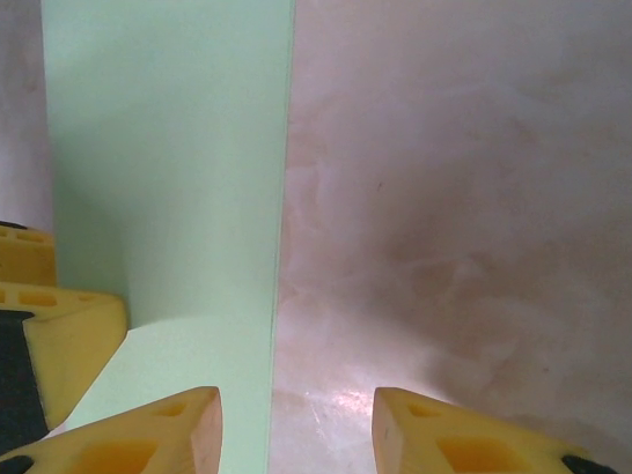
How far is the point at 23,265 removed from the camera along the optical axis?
0.544 feet

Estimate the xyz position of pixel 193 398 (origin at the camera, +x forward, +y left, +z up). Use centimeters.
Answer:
(8.2, 2.2, -3.0)

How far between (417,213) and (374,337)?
0.03 m

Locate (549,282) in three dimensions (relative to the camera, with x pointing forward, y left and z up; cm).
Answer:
(8.5, -4.3, -0.8)

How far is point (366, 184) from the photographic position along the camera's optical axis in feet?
0.34

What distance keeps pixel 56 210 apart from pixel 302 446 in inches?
5.00

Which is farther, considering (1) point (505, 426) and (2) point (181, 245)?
(2) point (181, 245)

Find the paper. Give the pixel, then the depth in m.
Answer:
(179,164), 0.142 m

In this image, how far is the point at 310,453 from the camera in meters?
0.12

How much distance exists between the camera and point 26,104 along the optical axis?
0.662 feet

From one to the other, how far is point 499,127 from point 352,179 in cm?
3.4

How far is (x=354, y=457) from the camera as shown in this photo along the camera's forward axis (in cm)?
11.6

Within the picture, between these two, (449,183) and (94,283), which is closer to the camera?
(449,183)

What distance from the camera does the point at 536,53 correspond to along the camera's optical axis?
3.23 inches

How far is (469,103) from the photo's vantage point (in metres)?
0.09

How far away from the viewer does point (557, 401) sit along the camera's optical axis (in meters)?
0.09

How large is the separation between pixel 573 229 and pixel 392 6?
0.06 m

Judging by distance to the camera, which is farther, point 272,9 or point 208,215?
point 208,215
